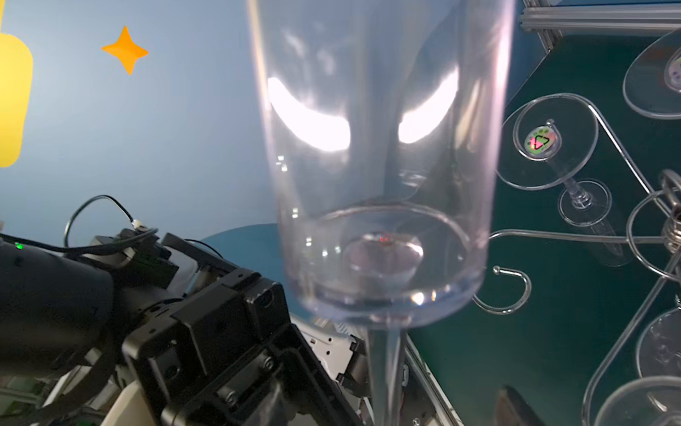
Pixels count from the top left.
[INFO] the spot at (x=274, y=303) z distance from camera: 182mm
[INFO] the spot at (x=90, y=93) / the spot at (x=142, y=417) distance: 603mm
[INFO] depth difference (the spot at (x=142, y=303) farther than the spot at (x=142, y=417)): 45mm
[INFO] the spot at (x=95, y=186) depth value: 666mm
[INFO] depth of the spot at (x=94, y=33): 578mm
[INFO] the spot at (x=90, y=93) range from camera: 608mm
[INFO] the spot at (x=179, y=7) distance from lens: 591mm
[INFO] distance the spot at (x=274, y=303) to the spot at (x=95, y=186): 630mm
